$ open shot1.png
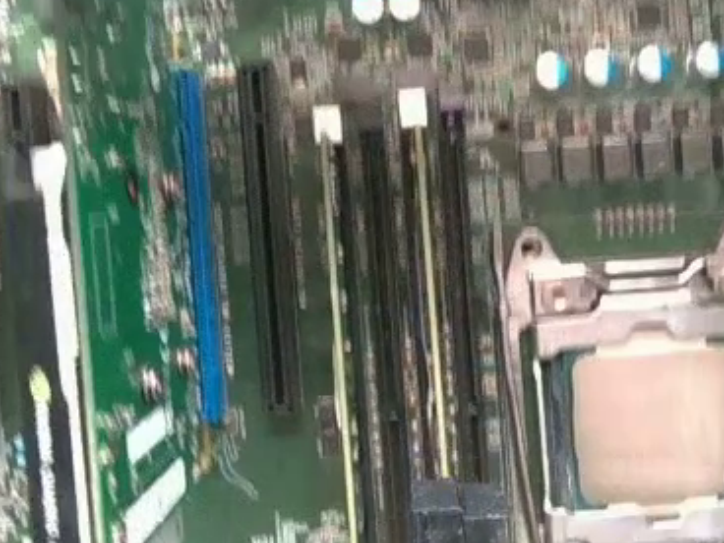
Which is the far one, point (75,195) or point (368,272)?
point (368,272)
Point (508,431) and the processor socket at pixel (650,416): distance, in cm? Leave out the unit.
3.6
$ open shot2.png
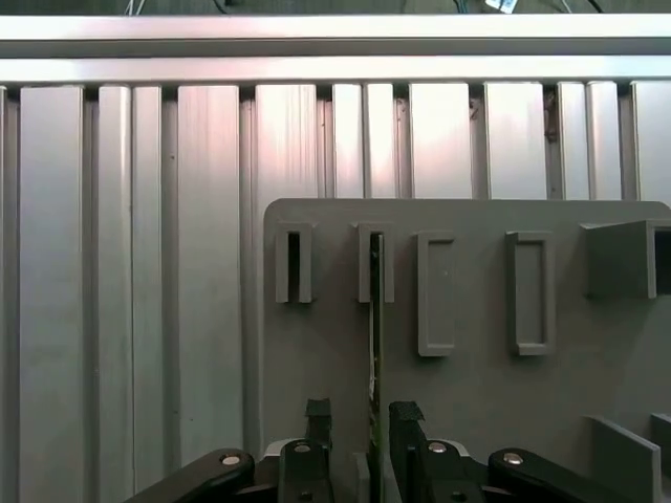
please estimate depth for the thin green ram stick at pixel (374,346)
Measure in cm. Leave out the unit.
19.1
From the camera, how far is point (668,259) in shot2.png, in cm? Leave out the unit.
19.6
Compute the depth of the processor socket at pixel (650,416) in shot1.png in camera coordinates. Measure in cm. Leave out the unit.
19.8
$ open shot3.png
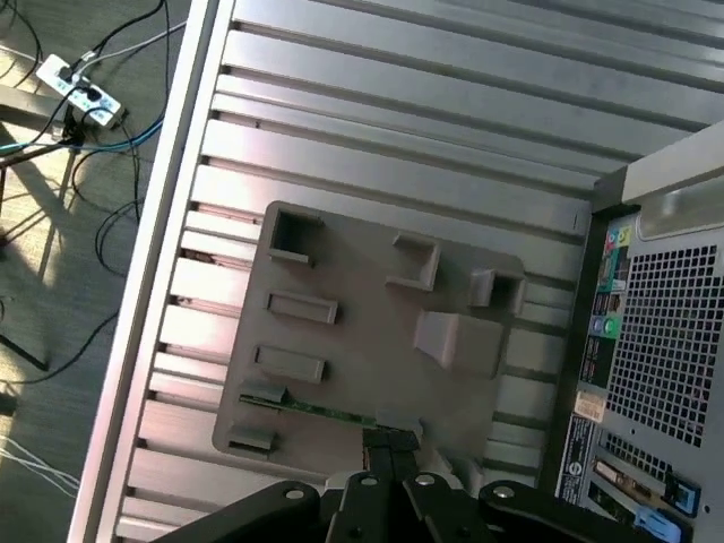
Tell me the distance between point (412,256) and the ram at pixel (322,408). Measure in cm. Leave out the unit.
14.2
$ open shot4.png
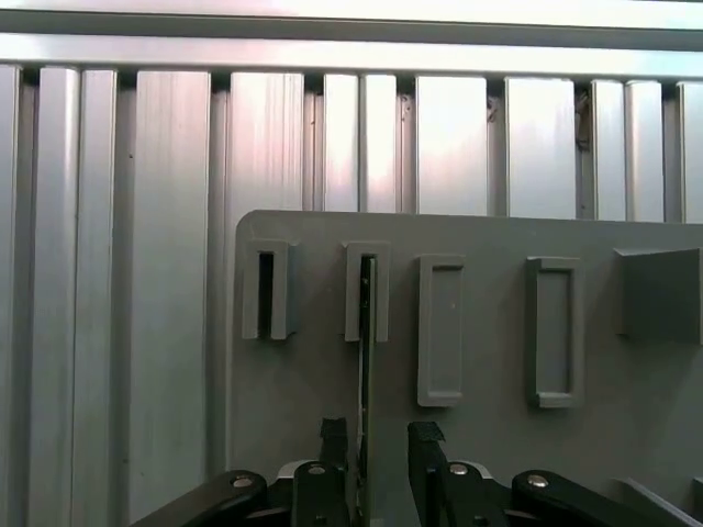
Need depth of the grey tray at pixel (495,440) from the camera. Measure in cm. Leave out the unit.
17.7
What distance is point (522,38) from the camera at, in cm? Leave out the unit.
19.1
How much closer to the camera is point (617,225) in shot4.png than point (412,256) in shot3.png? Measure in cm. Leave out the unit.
18.3
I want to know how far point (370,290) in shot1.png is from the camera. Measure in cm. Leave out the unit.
20.3
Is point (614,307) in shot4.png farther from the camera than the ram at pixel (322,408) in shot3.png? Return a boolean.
False
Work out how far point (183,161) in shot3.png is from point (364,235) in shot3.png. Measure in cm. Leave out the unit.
16.3
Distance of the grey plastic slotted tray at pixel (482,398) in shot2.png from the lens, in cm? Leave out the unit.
20.3
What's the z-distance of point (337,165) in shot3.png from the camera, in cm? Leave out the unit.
37.5
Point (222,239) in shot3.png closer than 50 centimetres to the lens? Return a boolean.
True
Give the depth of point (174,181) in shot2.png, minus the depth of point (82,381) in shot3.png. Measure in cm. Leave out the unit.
-96.7
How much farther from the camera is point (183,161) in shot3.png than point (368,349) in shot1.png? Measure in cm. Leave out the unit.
16.7
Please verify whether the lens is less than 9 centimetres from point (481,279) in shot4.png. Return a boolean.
False
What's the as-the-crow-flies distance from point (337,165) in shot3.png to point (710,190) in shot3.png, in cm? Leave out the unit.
25.7
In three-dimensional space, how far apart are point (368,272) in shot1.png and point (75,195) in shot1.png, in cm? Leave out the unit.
8.3
